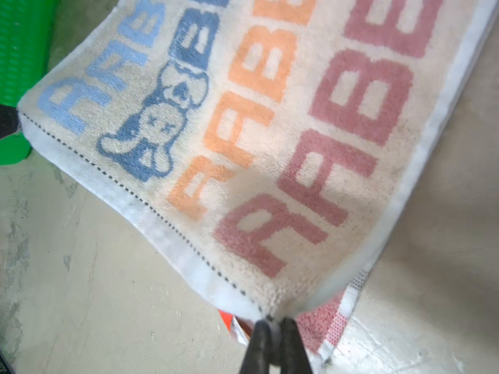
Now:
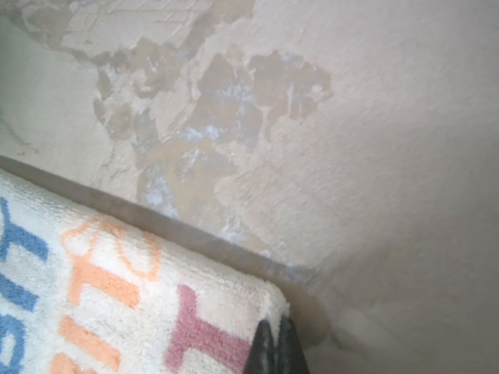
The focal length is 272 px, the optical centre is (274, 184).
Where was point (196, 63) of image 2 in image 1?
out of view
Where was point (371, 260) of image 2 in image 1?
out of view
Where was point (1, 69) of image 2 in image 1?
out of view
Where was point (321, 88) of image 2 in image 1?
out of view
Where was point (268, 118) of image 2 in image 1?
out of view
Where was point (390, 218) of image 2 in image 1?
out of view
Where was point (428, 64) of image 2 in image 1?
out of view
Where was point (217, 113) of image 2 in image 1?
out of view
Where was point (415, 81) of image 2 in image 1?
out of view
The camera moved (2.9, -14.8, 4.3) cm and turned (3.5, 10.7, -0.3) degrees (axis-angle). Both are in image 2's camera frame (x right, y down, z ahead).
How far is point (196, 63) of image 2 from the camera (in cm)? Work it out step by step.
In image 1: out of view, so can't triangulate
Depth ≈ 12.8 cm
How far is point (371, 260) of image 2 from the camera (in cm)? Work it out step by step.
In image 1: out of view, so can't triangulate
Depth ≈ 9.6 cm
